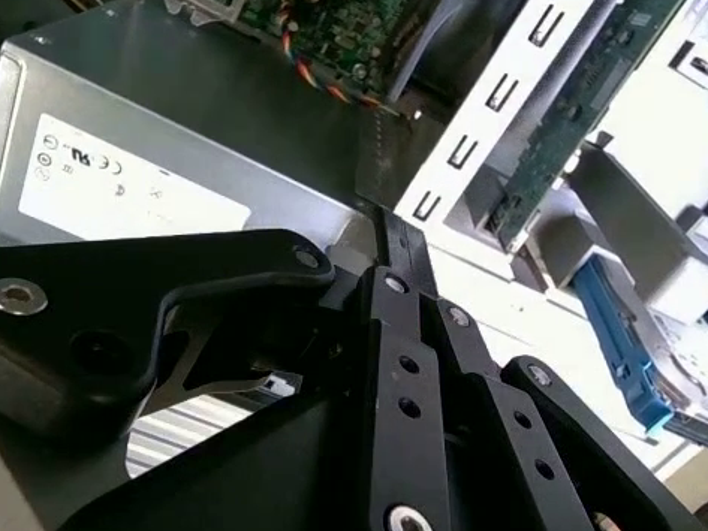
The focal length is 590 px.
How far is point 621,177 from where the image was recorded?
32.8 cm

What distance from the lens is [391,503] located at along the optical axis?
0.211 feet

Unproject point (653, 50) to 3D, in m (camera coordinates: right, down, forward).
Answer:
(0.133, -0.096, 0.259)

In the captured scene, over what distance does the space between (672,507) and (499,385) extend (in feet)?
0.105

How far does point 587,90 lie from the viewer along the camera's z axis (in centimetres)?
29.6

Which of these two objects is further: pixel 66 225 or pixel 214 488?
pixel 66 225

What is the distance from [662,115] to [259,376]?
33.0cm

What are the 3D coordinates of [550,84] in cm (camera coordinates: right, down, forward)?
(11.5, -10.6, 34.3)

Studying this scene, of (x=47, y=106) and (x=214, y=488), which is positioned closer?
(x=214, y=488)

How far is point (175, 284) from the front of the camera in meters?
0.087

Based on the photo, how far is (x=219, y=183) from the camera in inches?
8.51

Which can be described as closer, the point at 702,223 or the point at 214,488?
the point at 214,488

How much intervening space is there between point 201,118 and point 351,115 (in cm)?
10.8

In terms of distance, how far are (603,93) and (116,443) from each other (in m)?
0.272

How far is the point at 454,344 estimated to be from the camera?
0.367 feet

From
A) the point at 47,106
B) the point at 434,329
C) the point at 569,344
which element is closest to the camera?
the point at 434,329

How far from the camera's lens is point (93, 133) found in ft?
0.682

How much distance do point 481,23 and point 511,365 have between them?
11.7cm

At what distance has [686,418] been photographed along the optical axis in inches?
10.82

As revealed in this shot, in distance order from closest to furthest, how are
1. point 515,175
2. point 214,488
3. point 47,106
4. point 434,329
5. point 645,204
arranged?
1. point 214,488
2. point 434,329
3. point 47,106
4. point 645,204
5. point 515,175

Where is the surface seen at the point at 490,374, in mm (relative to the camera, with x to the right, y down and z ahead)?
(25, 20, 109)

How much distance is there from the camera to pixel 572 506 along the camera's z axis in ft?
0.252

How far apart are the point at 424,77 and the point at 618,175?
0.184 metres
